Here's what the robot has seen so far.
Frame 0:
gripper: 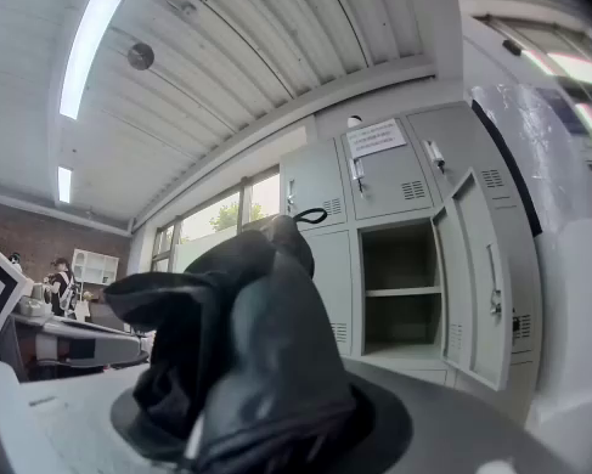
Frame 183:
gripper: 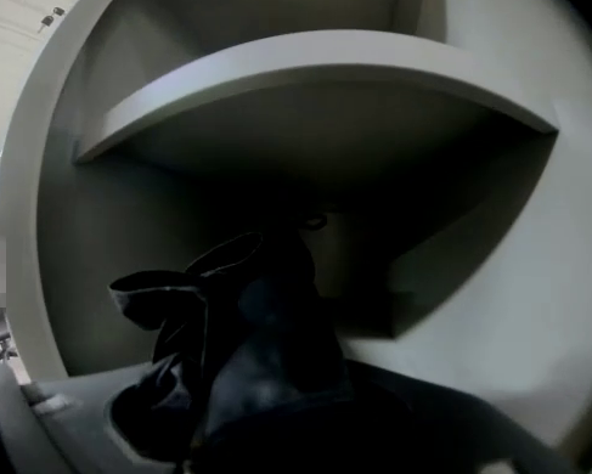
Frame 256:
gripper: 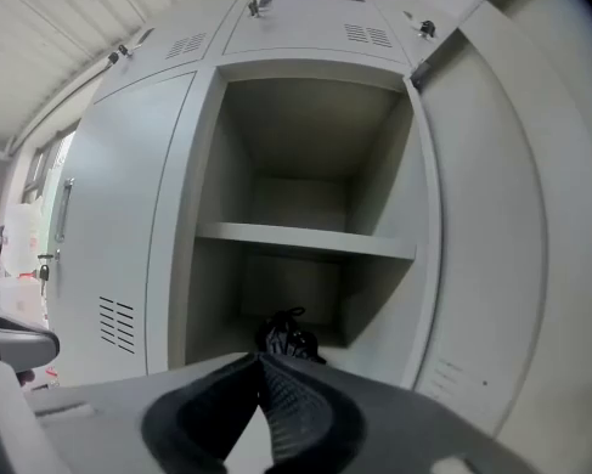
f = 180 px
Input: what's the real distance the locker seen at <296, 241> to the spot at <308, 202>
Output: Around 0.40 metres, point to point.
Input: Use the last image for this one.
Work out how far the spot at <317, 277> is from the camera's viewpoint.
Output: 0.55 metres from the camera.
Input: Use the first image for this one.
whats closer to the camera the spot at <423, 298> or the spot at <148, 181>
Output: Pretty sure it's the spot at <423, 298>.
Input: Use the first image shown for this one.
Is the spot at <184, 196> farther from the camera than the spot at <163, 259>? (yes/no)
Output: No
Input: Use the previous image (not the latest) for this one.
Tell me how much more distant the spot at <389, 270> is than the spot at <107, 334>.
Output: That's about 0.21 metres.
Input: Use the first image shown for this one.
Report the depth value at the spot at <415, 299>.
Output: Looks like 0.82 metres.
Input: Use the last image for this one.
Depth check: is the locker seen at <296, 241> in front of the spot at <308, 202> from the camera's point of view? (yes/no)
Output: Yes
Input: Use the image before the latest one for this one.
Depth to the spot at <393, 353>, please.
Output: Roughly 0.20 metres from the viewpoint.
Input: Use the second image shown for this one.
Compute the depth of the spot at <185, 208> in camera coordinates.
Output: It's roughly 0.20 metres from the lens.
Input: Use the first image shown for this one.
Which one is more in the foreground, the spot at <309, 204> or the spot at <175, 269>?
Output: The closer one is the spot at <309, 204>.
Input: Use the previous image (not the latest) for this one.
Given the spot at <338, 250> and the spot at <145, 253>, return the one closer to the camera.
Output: The spot at <145, 253> sits closer.
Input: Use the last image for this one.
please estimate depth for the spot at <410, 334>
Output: Approximately 0.18 metres.
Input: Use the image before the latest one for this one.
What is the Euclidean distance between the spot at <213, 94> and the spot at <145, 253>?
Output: That's roughly 0.15 metres.
